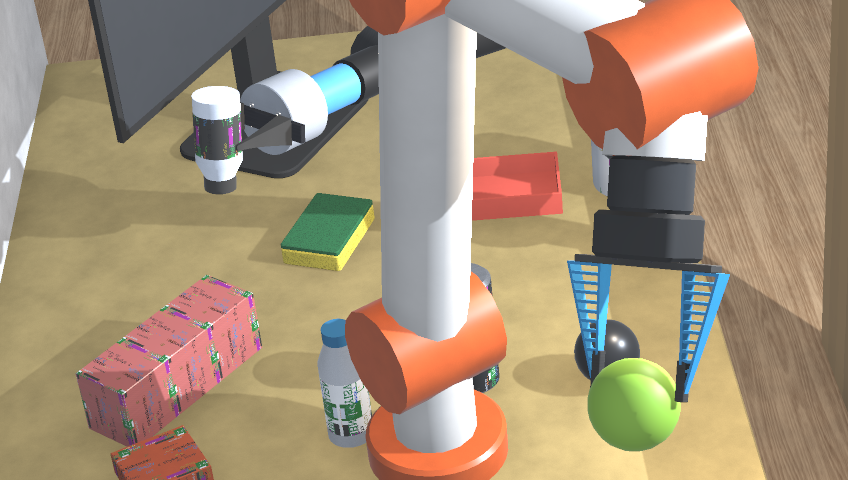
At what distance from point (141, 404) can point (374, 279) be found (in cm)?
34.1

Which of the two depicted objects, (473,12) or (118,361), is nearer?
(473,12)

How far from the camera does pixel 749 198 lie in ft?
11.078

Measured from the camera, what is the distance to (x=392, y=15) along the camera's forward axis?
5.014 ft

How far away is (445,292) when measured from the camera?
1.763 meters

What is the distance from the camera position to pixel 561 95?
8.140ft

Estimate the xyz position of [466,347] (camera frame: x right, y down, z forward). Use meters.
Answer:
(0.039, 0.100, 1.816)

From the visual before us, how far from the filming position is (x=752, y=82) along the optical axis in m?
1.543

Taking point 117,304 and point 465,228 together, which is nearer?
point 465,228

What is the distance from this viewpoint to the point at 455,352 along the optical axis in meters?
1.810

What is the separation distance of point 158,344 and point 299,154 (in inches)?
18.51

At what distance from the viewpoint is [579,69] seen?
5.011 feet

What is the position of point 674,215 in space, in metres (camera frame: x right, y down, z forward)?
(0.194, -0.019, 1.514)

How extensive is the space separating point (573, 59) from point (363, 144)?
36.39 inches

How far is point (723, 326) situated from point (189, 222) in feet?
3.566

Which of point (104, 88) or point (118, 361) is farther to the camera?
point (104, 88)

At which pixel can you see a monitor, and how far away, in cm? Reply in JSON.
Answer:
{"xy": [179, 52], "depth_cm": 224.8}

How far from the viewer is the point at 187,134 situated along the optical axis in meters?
2.485
